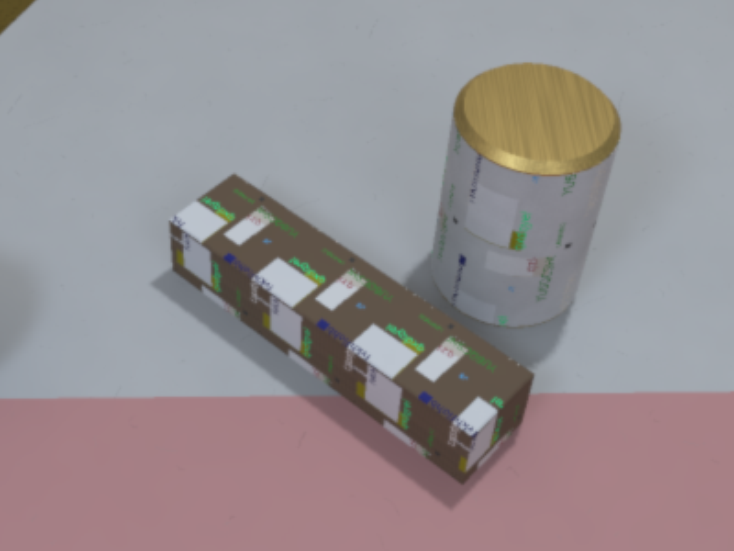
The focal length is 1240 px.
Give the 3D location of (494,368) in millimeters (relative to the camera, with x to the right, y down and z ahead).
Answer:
(55, 40, 543)

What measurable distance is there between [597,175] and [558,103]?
0.038 meters

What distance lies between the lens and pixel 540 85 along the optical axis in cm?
56.1

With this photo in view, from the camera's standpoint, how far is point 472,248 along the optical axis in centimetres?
57.5

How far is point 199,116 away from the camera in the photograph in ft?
2.292

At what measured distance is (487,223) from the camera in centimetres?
55.8

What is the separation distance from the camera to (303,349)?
574mm

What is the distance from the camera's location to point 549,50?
0.758m

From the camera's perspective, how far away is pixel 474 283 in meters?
0.589

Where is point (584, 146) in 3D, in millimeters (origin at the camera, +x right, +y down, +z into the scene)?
(93, -55, 536)

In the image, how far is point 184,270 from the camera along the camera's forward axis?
0.610 meters

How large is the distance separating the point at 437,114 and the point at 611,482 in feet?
0.821

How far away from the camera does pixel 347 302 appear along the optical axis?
1.847 ft

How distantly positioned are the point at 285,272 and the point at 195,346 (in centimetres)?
5.9

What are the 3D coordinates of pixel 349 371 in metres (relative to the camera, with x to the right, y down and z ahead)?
(-0.008, 0.043, 0.557)
